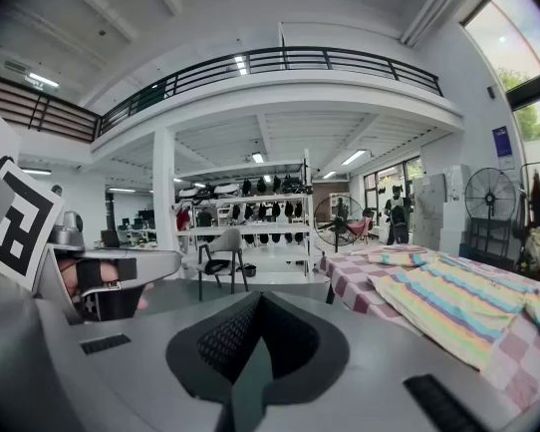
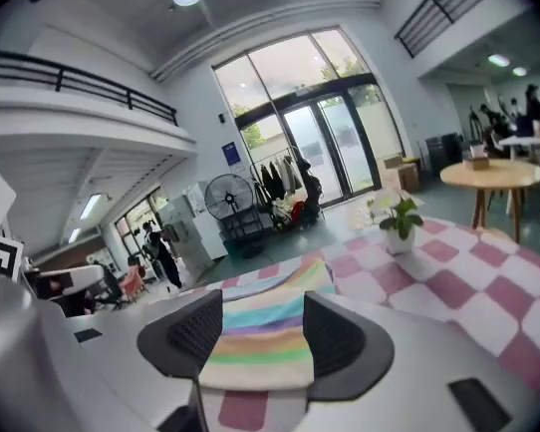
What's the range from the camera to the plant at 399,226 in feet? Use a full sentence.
Along the camera's viewing axis, the plant at 399,226 is 0.8ft out.
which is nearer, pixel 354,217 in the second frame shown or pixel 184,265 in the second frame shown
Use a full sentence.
Of pixel 354,217 in the second frame shown and pixel 184,265 in the second frame shown, the lower depth value goes to pixel 354,217 in the second frame shown.
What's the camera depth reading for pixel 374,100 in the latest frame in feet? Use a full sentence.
Seen from the camera, pixel 374,100 in the latest frame lies at a depth of 8.8ft.
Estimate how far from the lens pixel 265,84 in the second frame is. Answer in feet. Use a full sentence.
The camera is separated from pixel 265,84 in the second frame by 9.3ft.
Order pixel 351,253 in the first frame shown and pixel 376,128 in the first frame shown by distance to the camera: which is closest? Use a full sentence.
Of pixel 351,253 in the first frame shown and pixel 376,128 in the first frame shown, the camera is closer to pixel 351,253 in the first frame shown.
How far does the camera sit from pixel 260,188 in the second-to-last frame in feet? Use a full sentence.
Pixel 260,188 in the second-to-last frame is at a depth of 7.5ft.
